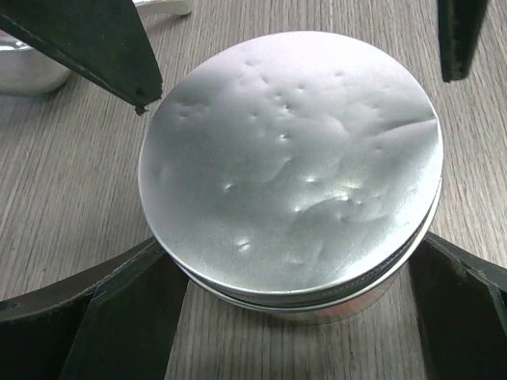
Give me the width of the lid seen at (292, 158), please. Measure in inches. 3.1 in
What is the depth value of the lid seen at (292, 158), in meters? 0.096 m
